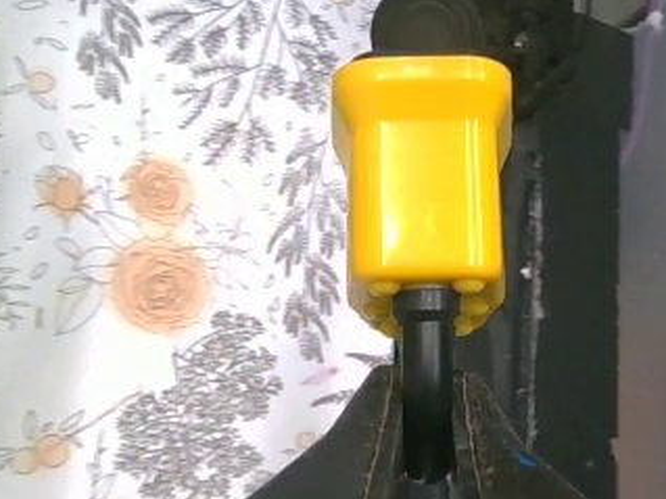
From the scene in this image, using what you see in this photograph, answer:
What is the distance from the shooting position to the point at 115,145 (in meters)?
0.36

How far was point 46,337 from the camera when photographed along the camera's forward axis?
0.34m

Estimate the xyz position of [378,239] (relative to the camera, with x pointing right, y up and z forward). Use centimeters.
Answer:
(0.7, 0.1, 11.7)

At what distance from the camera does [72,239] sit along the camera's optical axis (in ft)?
1.14

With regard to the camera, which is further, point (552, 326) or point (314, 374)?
point (552, 326)

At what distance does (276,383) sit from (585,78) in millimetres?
252

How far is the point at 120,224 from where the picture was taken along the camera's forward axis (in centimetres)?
35.6

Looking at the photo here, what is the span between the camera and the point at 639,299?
0.44 m

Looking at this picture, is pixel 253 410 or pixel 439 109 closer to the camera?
pixel 439 109

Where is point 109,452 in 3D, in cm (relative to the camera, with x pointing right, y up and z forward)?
(-8.8, -8.1, 33.4)

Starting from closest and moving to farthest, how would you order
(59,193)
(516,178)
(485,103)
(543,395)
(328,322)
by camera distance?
(485,103) < (59,193) < (328,322) < (543,395) < (516,178)

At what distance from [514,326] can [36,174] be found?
0.757ft

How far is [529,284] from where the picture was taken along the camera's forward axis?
41.9 centimetres

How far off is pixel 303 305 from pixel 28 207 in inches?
4.71

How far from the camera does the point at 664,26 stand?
19.52 inches

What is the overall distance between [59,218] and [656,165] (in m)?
0.33

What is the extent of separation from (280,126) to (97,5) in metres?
0.09

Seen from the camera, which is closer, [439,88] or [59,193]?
[439,88]

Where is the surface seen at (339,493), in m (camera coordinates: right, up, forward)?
(0.001, -0.026, 0.088)

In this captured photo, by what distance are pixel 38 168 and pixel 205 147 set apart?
0.07 m

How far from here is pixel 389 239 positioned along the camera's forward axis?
11.7 centimetres

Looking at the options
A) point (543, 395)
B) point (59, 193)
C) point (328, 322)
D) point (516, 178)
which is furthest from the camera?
point (516, 178)

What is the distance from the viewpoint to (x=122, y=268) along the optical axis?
0.35 metres
